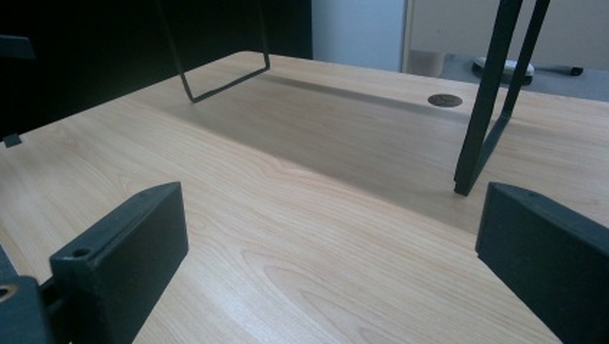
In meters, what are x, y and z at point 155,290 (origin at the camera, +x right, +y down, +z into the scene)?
(-0.037, 0.029, 0.077)

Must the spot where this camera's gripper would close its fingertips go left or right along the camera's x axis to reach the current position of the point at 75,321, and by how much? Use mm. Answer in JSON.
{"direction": "left", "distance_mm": 52}

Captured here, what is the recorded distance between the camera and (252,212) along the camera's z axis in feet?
1.155

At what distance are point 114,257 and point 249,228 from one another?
274 mm

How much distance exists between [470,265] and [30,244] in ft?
1.475

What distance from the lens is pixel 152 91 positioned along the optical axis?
701 mm

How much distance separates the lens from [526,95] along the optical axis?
523mm

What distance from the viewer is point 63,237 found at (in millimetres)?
346

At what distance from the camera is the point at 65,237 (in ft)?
1.133

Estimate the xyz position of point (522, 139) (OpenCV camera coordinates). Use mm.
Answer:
(294, -46, 418)

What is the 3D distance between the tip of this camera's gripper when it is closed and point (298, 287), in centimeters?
18.1

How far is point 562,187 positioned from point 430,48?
1494mm

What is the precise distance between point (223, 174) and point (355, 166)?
0.575ft

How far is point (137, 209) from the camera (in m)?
0.075

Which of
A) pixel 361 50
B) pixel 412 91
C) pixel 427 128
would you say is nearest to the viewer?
pixel 427 128

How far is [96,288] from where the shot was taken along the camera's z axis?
58 millimetres

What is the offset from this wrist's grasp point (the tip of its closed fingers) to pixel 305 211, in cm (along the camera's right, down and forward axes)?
(-0.7, 3.4, 23.3)

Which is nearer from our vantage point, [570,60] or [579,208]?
[579,208]

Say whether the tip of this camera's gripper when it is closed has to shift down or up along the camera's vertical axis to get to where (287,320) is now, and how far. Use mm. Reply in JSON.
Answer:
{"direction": "down", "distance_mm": 108}

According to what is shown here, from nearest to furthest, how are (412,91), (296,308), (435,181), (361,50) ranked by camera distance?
(296,308)
(435,181)
(412,91)
(361,50)

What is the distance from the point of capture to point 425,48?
1632 mm

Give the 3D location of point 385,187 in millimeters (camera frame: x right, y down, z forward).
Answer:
(96, 16, 365)

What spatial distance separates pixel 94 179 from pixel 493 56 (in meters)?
0.488

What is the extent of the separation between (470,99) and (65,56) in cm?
127.5

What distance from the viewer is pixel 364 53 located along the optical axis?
1.835 metres

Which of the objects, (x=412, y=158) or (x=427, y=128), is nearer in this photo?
(x=412, y=158)

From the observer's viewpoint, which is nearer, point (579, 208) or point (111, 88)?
point (579, 208)
